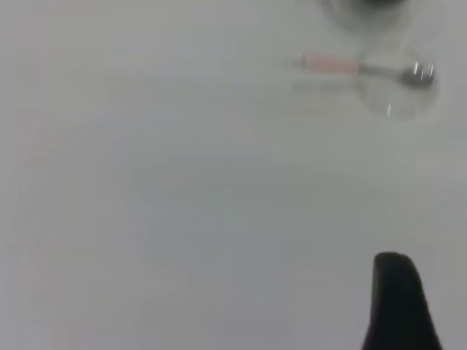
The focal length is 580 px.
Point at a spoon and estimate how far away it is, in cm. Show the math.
Pixel: (419, 75)
Edge pixels: (303, 65), (434, 75)
Apparent size = √((434 − 303)² + (75 − 65)²) = 131 px
Physical size ≈ 13.8 cm
Distance from the camera = focal length × physical size / apparent size = 580 × 13.8 / 131 = 61.1 cm
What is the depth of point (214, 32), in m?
0.602
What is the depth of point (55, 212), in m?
0.495
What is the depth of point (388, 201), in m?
0.540
